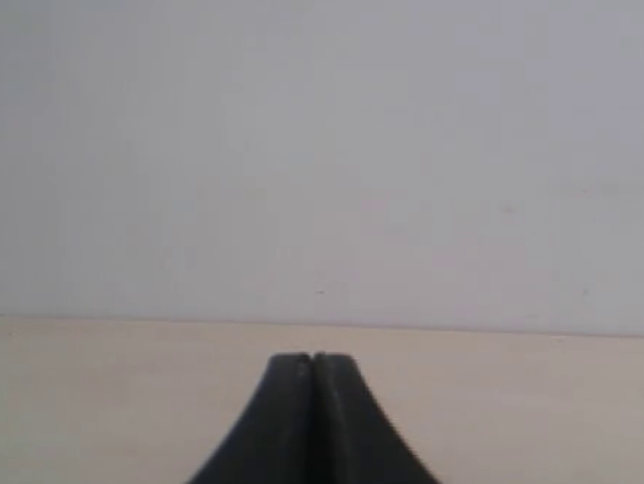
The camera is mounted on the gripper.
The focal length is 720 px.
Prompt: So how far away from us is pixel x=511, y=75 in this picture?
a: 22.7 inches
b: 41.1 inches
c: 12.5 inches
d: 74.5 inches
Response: a

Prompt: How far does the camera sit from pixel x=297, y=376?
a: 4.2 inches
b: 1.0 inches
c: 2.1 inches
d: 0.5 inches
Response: a

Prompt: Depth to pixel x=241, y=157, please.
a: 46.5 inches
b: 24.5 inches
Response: b

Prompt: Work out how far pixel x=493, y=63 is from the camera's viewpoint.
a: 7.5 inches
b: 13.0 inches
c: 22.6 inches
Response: c

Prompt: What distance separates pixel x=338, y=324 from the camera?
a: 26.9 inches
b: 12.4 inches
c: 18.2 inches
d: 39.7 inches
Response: a

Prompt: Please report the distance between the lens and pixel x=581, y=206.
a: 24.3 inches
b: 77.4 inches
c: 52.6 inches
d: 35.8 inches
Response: a

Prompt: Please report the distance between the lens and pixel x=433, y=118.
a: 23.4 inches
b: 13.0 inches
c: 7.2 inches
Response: a

